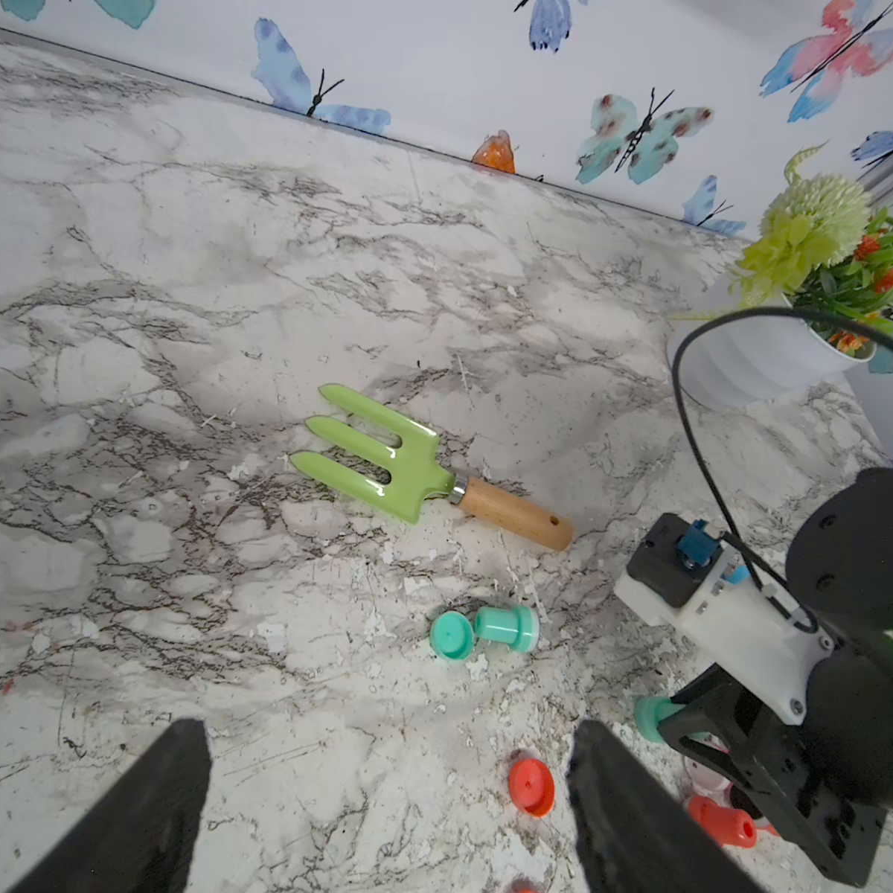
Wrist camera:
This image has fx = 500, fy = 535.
What's the vertical misalignment between the gripper heading and the red cap near 532,783, seen in the wrist cam?
A) down 20.1 cm
B) up 20.1 cm
A
What distance is the teal cap near 452,637 from the robot's fingertips?
A) 21.9 cm
B) 44.0 cm
A
sideways offset the green fork vs gripper
A) left 2.4 cm
B) right 2.4 cm
B
Identify whether the red cap near 532,783 is left or right of the gripper in the image.
A) right
B) left
A
5 cm forward along the gripper axis — would that still leave it short of the red cap near 532,783?
A) Yes
B) No
A
